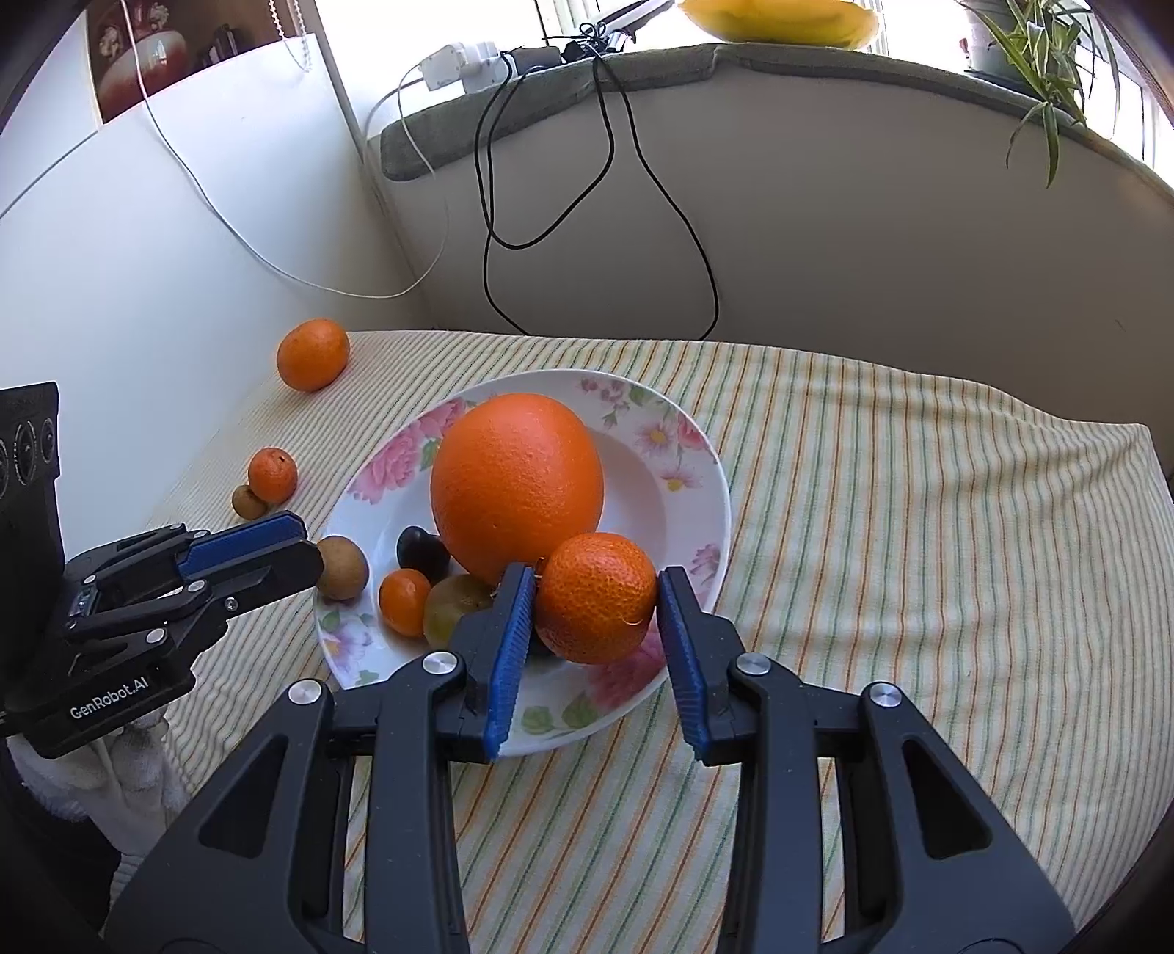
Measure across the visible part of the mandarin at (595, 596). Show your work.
Actual size ≈ 3.7 cm
Edge pixels: (589, 665), (602, 532)
Apparent size = √((602 - 589)² + (665 - 532)²) = 134 px
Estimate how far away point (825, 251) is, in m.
0.335
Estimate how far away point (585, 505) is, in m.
0.148
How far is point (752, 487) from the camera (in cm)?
18.9
